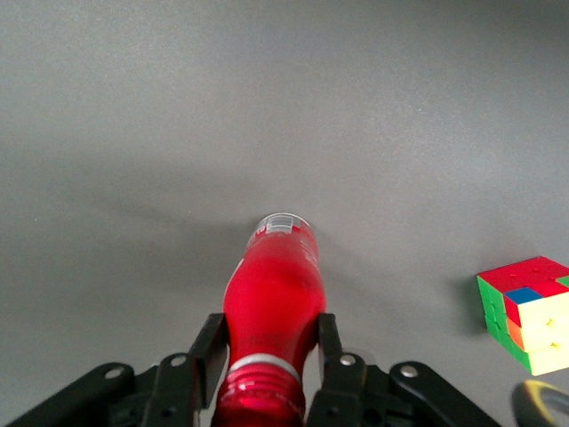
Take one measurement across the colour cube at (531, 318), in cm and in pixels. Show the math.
Actual size ≈ 8.3 cm
Edges: (519, 261), (543, 374)
Size in pixels = √((543 − 519)² + (374 − 261)²) = 116 px
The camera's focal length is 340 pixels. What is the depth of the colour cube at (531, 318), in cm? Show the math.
Distance from the camera = focal length × actual size ÷ size in pixels = 340 × 8.3 ÷ 116 = 24.3 cm
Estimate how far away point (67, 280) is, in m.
0.29
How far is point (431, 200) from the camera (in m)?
0.27
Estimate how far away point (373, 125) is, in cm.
25.9
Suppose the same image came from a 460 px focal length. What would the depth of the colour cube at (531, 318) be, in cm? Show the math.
Distance from the camera = focal length × actual size ÷ size in pixels = 460 × 8.3 ÷ 116 = 32.9 cm
